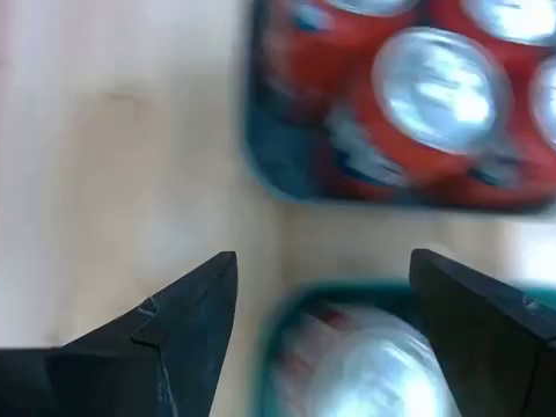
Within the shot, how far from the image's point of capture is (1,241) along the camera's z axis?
0.232 metres

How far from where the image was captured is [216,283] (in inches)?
3.31

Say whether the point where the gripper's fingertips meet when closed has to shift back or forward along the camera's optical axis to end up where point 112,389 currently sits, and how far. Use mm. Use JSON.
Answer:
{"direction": "back", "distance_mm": 61}

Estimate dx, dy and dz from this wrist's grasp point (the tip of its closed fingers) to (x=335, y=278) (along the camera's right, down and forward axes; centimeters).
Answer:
(2.3, 3.0, 15.2)

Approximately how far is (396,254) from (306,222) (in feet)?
0.232

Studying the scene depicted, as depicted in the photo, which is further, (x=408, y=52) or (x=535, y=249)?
(x=535, y=249)

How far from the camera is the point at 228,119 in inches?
10.43

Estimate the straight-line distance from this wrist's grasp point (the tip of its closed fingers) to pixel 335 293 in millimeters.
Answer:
81

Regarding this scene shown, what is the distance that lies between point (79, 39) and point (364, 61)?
203 mm

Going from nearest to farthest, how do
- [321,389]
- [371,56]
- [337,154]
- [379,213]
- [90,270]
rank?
[321,389] < [371,56] < [337,154] < [90,270] < [379,213]

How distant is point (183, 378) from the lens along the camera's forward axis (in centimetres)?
6.9

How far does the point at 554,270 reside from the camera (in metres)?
0.288

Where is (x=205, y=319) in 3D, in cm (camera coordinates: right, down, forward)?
(-1.5, 2.3, 7.8)

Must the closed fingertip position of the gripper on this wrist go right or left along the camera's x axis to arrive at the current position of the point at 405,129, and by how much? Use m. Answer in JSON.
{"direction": "right", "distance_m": 0.034}

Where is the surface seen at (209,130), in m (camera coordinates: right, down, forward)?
(-0.047, -0.054, 0.262)

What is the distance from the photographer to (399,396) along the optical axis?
0.133 metres

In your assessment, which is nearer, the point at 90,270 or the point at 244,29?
the point at 90,270

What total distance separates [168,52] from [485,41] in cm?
20.0

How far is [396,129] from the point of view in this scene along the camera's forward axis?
0.149m

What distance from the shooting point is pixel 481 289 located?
7.6 centimetres

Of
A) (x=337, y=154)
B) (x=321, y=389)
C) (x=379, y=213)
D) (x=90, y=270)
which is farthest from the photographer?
(x=379, y=213)

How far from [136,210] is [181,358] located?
0.642 ft

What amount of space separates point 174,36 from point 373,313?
8.98 inches

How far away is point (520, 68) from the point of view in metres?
0.170

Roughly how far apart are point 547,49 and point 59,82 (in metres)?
0.280

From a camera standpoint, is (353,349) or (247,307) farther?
(247,307)

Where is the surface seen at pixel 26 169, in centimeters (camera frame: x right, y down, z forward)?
(-15.5, -2.4, 24.0)
